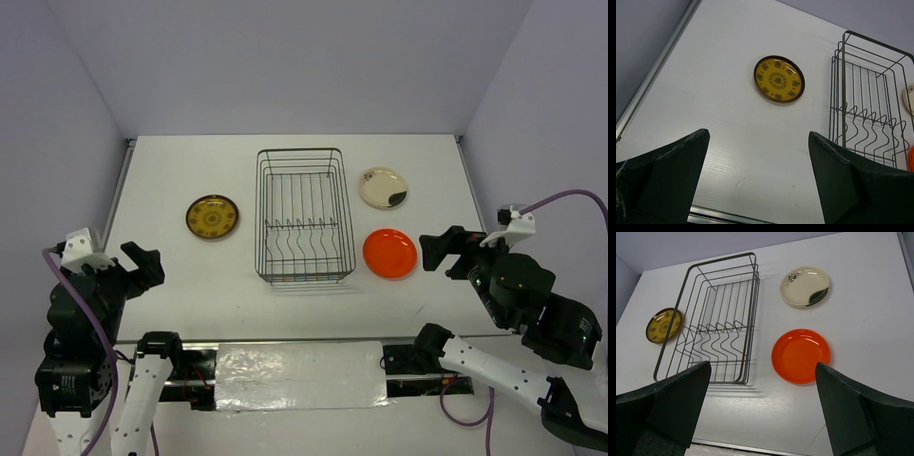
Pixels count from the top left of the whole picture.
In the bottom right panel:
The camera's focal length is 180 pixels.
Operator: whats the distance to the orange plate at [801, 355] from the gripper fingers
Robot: 34.9 centimeters
